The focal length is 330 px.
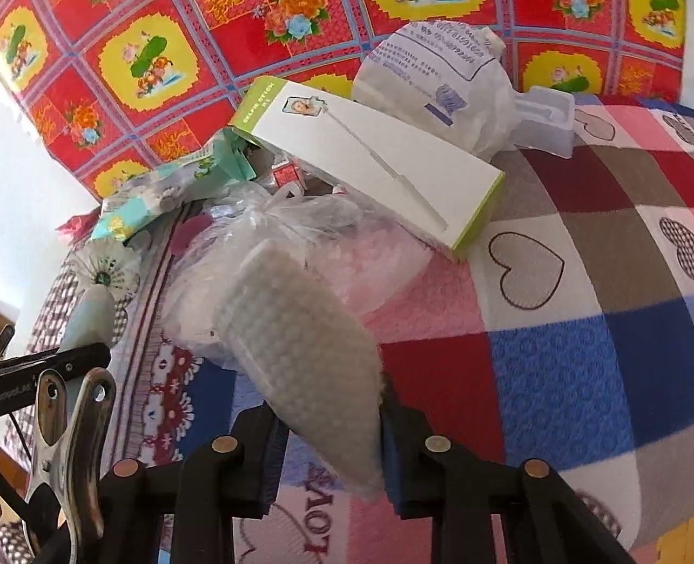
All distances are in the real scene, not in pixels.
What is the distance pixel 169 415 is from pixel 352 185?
0.18 meters

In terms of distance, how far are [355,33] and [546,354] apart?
0.980 feet

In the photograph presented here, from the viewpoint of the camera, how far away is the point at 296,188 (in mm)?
229

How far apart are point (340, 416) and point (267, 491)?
0.03 metres

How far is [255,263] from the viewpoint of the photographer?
8.0 cm

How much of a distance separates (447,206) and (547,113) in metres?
0.19

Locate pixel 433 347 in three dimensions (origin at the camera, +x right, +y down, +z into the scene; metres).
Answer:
(0.045, 0.033, 0.164)

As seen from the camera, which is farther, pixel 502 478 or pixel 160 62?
pixel 160 62

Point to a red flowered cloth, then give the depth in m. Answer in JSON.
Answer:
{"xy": [172, 42], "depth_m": 0.228}

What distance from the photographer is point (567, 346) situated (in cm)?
14.1

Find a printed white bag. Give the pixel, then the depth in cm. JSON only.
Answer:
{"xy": [436, 80], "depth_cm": 19.4}

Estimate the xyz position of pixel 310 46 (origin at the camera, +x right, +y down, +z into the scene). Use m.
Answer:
(-0.032, -0.223, 0.255)

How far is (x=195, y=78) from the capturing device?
0.27 meters

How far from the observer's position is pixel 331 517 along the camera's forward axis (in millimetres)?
127

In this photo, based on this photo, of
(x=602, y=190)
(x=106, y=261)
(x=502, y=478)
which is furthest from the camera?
(x=106, y=261)

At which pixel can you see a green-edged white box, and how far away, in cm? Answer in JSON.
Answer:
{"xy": [377, 166], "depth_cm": 17.1}

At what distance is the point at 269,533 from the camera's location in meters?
0.13

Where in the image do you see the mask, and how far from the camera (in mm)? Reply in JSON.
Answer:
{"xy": [91, 312], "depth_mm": 175}

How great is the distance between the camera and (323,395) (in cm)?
8.4

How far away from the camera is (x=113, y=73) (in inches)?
9.32

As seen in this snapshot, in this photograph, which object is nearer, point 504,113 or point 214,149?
point 504,113
